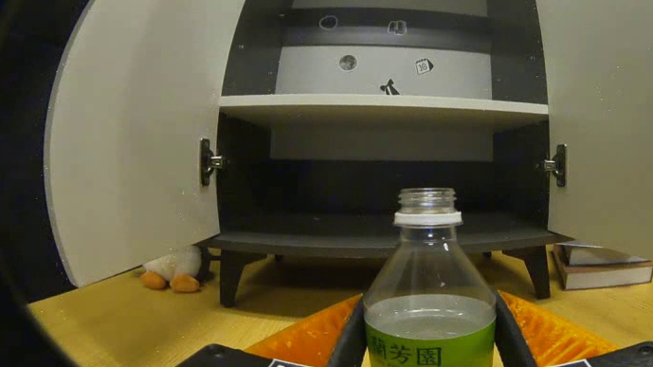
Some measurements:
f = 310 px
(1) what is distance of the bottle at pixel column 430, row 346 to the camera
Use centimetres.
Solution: Approx. 9.8 centimetres.
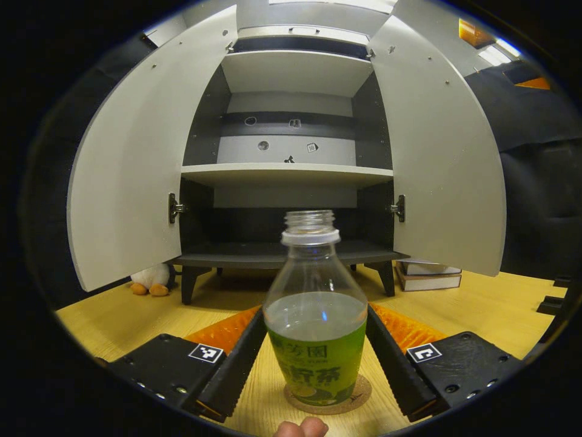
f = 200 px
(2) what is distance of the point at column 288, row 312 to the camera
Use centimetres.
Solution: Approx. 9.8 centimetres.
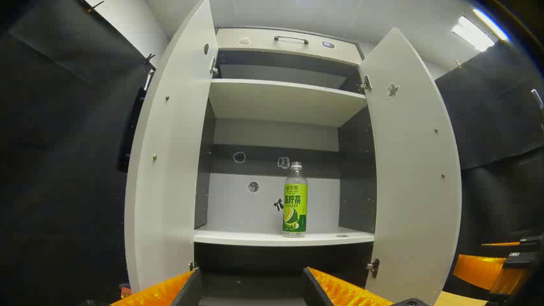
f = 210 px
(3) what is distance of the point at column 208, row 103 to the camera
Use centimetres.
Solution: Approx. 57.4 centimetres.
